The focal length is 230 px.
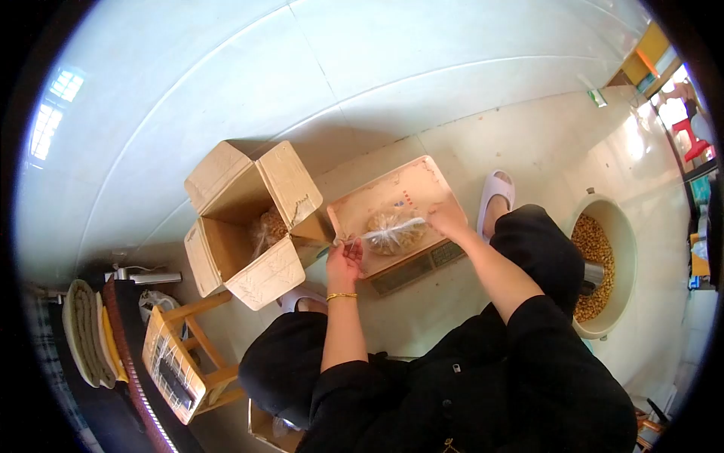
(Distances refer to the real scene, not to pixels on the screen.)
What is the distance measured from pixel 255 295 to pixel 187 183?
33.5cm

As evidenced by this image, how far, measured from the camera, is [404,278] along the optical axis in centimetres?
66.7

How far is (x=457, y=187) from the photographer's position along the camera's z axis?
0.72m

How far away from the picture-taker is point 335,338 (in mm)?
385

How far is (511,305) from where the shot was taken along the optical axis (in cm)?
28.8

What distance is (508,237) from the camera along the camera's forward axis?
406mm

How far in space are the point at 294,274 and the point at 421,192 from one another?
38.7cm

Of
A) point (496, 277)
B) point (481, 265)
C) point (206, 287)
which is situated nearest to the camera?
point (496, 277)

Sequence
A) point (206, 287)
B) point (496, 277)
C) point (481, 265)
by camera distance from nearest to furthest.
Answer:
point (496, 277), point (481, 265), point (206, 287)

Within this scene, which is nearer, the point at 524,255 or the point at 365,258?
the point at 524,255

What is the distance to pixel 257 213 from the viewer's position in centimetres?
64.0

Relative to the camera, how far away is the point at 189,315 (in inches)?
22.18

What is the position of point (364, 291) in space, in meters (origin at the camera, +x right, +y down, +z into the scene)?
(-0.014, 0.170, 0.659)

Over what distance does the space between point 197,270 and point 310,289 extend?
1.124 ft

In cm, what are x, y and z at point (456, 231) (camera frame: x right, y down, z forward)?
(16.6, -0.3, 42.7)

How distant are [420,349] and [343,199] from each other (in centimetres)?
54.1

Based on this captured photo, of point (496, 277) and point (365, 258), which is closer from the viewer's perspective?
point (496, 277)

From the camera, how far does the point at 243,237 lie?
618 millimetres

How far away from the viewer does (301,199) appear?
43.9cm

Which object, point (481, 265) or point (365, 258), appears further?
point (365, 258)

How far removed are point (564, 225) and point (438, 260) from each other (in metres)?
0.38

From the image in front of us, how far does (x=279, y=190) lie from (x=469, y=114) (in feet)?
2.36

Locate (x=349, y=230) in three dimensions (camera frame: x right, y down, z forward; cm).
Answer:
(-5.4, -0.7, 63.4)
